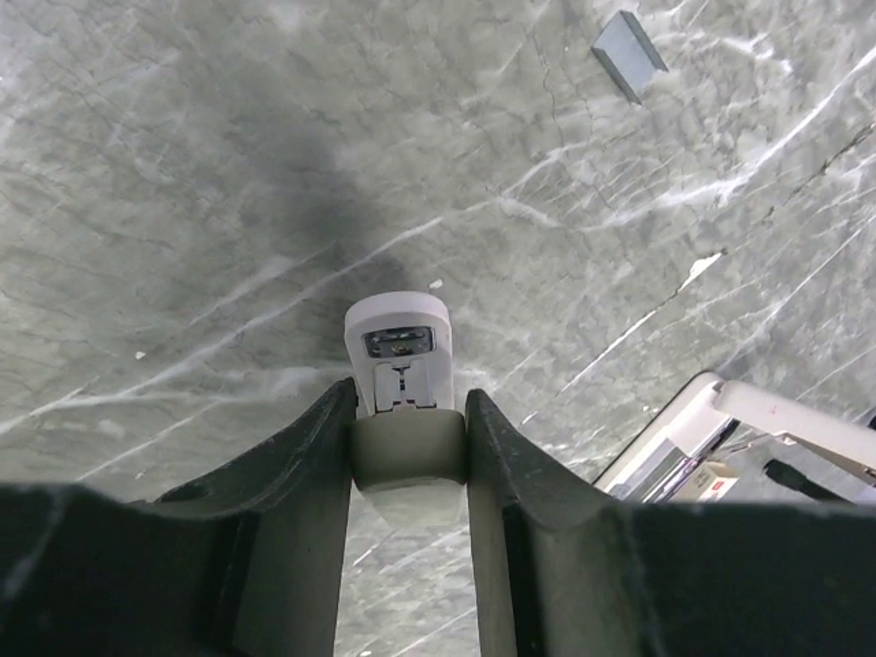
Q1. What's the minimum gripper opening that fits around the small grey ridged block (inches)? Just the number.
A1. 0.6

